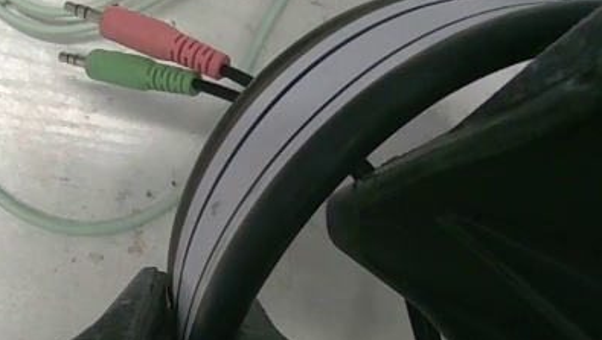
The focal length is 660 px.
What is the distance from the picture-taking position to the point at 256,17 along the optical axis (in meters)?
0.23

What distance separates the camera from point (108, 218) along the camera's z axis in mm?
212

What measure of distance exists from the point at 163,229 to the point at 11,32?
0.261 ft

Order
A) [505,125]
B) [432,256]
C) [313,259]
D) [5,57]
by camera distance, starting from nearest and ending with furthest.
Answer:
[505,125], [432,256], [5,57], [313,259]

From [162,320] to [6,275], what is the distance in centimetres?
11.6

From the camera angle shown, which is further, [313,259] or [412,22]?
[313,259]

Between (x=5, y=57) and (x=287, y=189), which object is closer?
(x=287, y=189)

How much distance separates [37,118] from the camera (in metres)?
0.20

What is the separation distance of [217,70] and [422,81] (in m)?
0.06

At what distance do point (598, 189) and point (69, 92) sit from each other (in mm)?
170

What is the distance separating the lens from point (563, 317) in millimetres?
91

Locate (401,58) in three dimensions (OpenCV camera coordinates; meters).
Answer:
(0.015, -0.017, 0.107)

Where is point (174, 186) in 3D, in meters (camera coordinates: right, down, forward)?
(-0.043, 0.006, 0.218)

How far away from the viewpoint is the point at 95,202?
21.0cm

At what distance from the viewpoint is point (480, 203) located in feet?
0.31

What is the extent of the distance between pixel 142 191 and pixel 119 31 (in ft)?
0.24

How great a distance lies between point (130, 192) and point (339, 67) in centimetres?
12.2

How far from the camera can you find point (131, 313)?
108 millimetres

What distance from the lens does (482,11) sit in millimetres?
116

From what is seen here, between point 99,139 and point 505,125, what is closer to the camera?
point 505,125

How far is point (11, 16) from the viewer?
0.20m

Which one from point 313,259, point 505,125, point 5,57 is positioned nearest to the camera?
point 505,125

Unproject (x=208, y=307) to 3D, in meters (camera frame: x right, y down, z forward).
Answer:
(-0.014, 0.021, 0.099)
